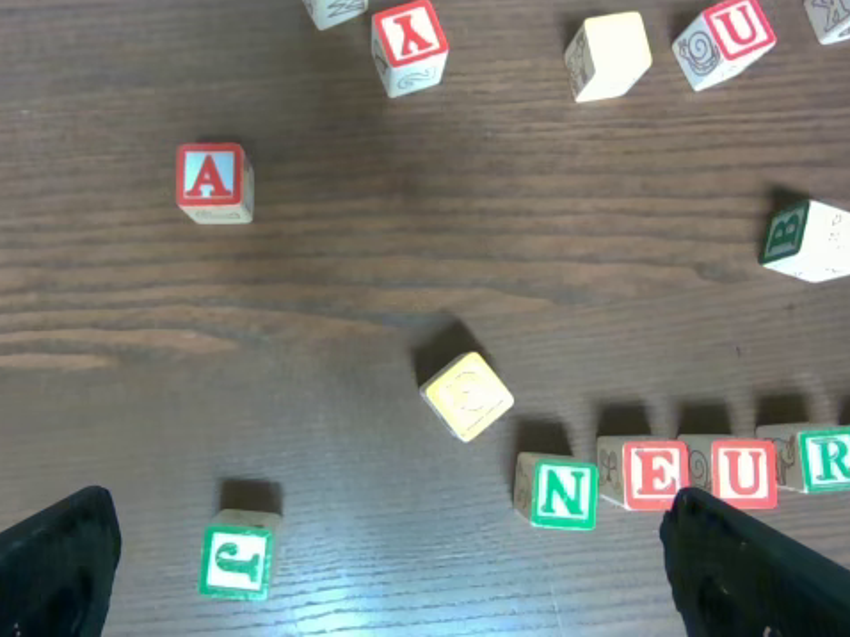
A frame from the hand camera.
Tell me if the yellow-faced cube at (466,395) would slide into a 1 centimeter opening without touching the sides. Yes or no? No.
